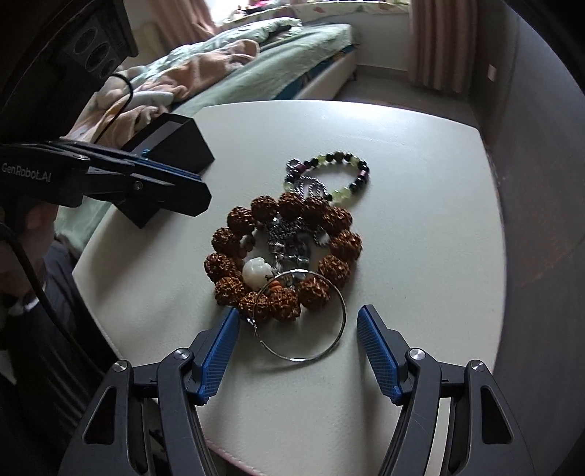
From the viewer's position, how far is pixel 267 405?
10.3 cm

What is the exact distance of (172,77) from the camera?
385 mm

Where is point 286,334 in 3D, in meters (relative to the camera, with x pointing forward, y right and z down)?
(0.123, -0.006, 0.047)

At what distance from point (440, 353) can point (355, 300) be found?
0.197ft

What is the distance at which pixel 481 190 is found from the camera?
0.136 meters

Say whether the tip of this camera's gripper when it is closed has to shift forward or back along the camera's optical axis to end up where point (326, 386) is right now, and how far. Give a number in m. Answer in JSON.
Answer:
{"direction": "back", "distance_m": 0.026}

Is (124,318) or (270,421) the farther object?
(124,318)

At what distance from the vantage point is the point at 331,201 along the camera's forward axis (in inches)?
6.41

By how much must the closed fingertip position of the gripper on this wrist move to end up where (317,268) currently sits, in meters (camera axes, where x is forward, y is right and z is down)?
(0.012, 0.012, -0.026)

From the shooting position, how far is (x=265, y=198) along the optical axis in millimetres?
151

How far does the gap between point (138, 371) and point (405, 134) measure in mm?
268

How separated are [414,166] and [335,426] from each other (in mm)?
197

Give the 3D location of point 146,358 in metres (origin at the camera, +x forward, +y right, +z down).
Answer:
(0.127, -0.111, 0.079)

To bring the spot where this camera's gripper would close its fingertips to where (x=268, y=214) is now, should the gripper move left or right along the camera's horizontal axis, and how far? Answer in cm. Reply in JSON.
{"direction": "left", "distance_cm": 2.0}

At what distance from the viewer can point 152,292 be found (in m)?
0.157

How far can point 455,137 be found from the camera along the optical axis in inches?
6.78

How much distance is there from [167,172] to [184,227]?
0.095 metres

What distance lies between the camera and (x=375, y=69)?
1154mm

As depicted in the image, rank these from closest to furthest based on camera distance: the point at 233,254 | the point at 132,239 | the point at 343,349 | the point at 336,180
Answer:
the point at 343,349 < the point at 233,254 < the point at 336,180 < the point at 132,239

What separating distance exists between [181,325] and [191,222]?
92 millimetres

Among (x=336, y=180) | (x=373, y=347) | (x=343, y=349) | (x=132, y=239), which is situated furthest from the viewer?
(x=132, y=239)

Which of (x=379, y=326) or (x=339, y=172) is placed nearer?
(x=379, y=326)

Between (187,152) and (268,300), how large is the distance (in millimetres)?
184

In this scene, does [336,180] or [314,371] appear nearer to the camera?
[314,371]

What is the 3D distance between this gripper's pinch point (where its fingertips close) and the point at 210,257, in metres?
0.064

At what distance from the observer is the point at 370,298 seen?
0.403 ft

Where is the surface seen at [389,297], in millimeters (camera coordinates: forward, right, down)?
(120, 54, 26)
